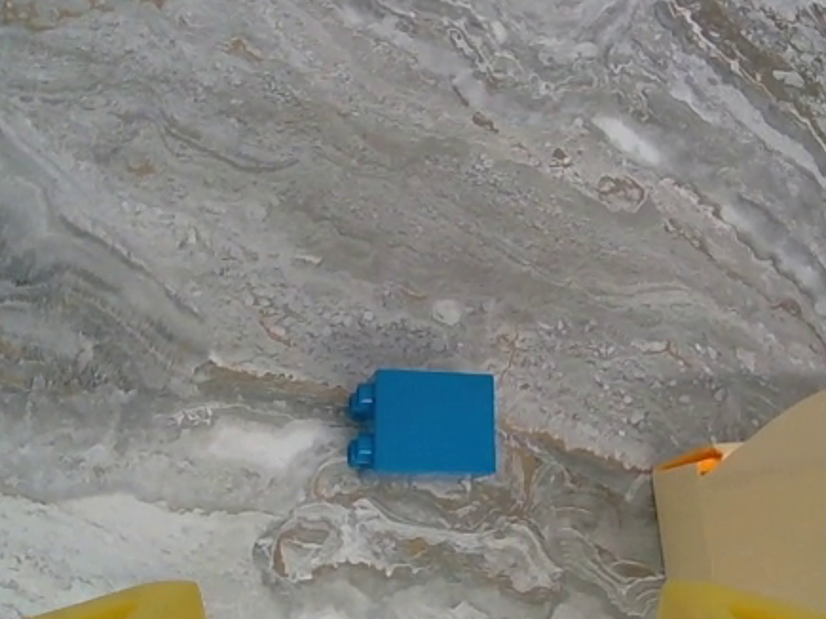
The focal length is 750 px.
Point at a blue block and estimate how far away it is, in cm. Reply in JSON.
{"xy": [424, 418], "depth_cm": 23.1}
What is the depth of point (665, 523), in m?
0.264
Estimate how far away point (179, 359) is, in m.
0.250
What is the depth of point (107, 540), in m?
0.231
